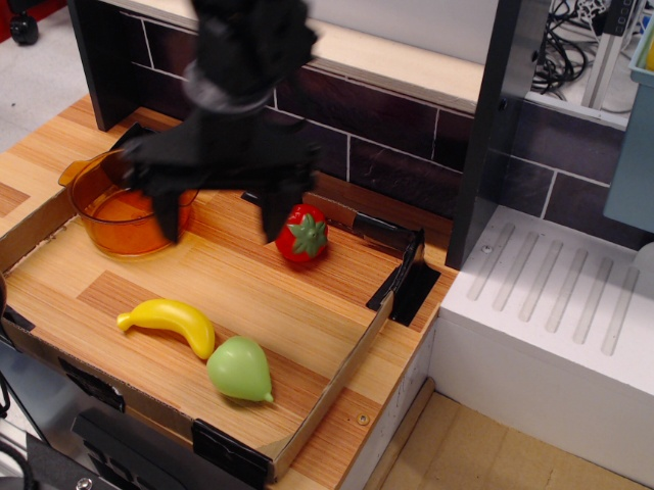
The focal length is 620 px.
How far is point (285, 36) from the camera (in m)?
0.259
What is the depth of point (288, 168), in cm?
33.5
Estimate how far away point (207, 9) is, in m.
0.257
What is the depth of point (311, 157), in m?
0.329
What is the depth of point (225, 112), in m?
0.275
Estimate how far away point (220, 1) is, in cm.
22.3
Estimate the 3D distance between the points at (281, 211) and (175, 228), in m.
0.060
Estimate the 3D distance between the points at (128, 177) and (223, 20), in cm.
10.7
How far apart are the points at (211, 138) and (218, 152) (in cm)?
1.0
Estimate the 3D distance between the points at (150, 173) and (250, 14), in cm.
10.1
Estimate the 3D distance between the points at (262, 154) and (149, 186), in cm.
5.9
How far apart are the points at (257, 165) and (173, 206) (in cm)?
5.1
